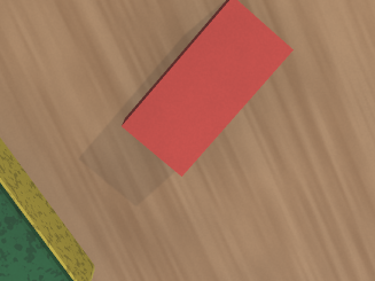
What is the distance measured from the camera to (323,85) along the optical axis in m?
0.298

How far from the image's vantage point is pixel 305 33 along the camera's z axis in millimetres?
295

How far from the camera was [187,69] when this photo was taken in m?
0.278

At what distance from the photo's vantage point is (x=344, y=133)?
11.87 inches

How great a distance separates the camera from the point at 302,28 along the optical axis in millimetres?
294

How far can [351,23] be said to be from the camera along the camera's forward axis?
294 millimetres
